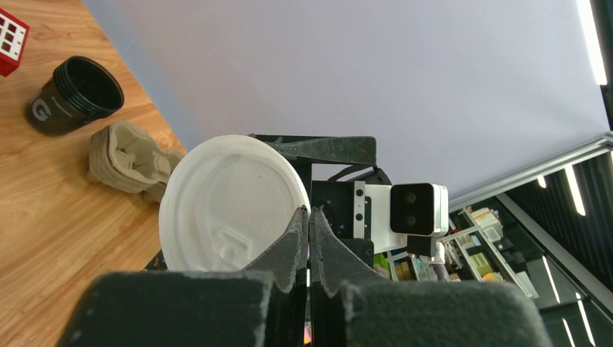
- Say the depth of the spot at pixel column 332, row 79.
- 74.7 centimetres
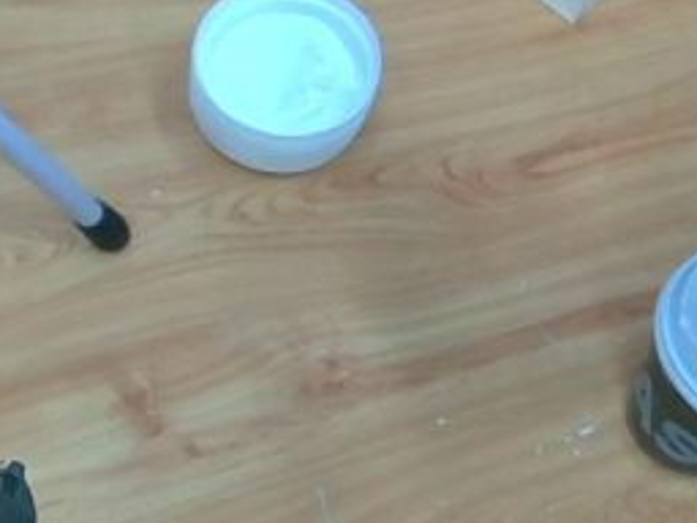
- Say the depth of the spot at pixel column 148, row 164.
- 60.8 centimetres
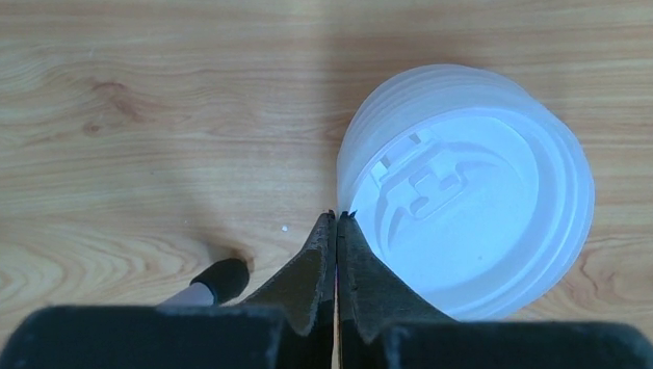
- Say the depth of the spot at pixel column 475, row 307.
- 16.9 centimetres
